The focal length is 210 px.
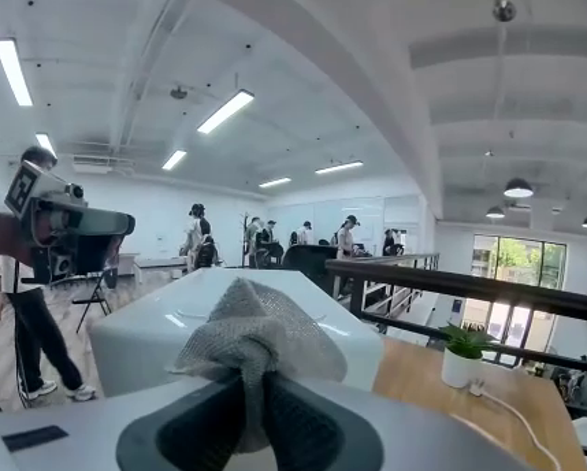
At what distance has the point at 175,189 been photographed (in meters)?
5.11

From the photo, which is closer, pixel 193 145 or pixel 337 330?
pixel 337 330

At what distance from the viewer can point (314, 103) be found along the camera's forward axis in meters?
3.63

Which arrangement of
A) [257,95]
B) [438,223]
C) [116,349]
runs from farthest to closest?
[438,223]
[257,95]
[116,349]

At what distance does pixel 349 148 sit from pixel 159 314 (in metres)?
5.64

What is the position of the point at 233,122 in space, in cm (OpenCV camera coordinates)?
(-120.1, -244.7, 411.9)

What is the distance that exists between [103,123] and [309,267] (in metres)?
4.98

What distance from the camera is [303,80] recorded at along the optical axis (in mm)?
3002

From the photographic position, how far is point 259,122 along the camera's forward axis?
4.20 metres

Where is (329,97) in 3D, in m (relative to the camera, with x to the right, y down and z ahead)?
(0.681, -2.440, 3.465)

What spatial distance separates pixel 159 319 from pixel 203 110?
4475 millimetres

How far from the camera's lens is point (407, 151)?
85.53 inches

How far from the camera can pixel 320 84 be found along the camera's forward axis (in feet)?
10.21

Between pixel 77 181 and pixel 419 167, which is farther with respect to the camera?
pixel 77 181

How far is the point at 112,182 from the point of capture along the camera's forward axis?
399.6 centimetres

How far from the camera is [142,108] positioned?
3046mm

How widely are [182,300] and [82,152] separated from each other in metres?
5.98

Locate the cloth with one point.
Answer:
(257, 326)
